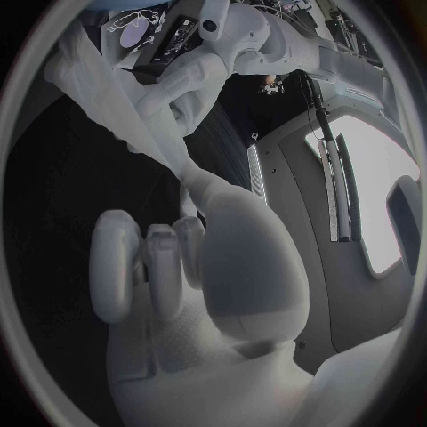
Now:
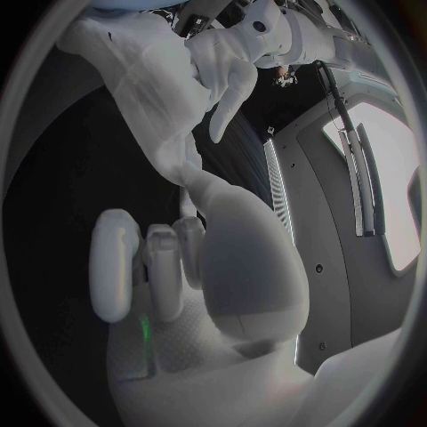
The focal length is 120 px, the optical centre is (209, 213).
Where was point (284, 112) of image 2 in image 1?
[268, 119]
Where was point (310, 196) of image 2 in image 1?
[290, 201]
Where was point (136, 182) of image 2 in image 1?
[115, 181]
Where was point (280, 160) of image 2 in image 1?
[262, 165]
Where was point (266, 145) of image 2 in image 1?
[249, 150]
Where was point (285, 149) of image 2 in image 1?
[267, 154]
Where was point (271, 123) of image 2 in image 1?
[255, 128]
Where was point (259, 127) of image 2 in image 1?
[243, 132]
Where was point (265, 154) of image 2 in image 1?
[248, 158]
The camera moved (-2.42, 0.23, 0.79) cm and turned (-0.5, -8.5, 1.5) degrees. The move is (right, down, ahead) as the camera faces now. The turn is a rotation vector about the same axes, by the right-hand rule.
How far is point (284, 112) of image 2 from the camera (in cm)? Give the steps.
Same point in image 1: (268, 119)
Lens distortion: too large to triangulate
Depth ≈ 194.0 cm
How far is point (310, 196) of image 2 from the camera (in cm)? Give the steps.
Same point in image 1: (290, 201)
Lens distortion: too large to triangulate
Depth ≈ 115.8 cm
